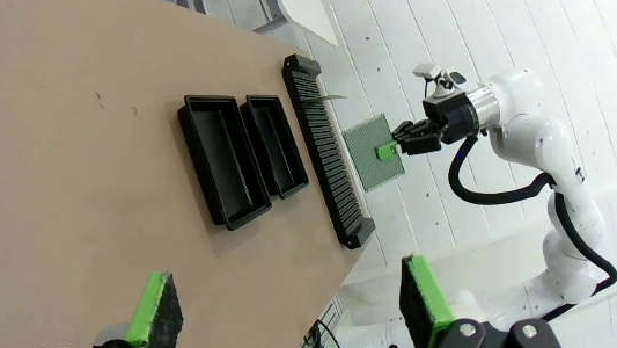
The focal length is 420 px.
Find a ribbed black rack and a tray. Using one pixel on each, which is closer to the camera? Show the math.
Ribbed black rack: at (300, 71), depth ~ 101.9 cm
Tray: at (226, 166), depth ~ 62.7 cm
Compare the depths: 62.7 < 101.9
Closer to the camera: tray
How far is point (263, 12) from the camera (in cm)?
238.4
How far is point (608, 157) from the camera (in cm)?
167.5
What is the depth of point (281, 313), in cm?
62.2
